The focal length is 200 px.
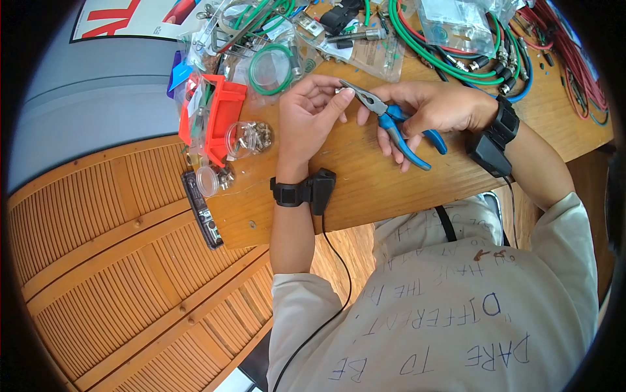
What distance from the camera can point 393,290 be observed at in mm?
292

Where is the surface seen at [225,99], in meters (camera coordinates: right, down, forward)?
(-0.159, -0.181, 0.291)

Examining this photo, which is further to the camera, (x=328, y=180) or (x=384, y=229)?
(x=384, y=229)

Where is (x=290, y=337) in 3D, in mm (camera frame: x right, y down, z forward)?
(-41, 203, 255)

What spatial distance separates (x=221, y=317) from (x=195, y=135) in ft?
2.853

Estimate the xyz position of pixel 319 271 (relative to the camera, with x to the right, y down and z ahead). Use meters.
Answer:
(0.021, 0.483, 1.376)

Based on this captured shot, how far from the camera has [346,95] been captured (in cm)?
21.5

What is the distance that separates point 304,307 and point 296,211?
15.8 centimetres

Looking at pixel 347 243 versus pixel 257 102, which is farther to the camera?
pixel 347 243

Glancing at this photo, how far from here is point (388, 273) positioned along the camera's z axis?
1.117 feet

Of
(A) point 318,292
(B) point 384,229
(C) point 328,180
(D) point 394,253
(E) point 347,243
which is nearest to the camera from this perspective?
(C) point 328,180

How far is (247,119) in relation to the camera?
1.158ft

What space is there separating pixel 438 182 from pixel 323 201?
6.93 inches

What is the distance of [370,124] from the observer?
0.875 ft

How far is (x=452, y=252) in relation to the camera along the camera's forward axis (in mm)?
276

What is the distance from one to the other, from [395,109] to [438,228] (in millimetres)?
258

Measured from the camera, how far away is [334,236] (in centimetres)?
124.0

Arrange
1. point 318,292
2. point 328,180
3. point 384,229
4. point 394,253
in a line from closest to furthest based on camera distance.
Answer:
point 328,180
point 318,292
point 394,253
point 384,229

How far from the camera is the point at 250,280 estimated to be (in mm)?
1001

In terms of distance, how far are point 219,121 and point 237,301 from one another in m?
0.913

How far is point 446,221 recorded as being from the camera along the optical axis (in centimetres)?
35.3

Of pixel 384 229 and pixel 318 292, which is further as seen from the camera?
pixel 384 229

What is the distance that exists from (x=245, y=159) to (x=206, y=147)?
0.299 feet
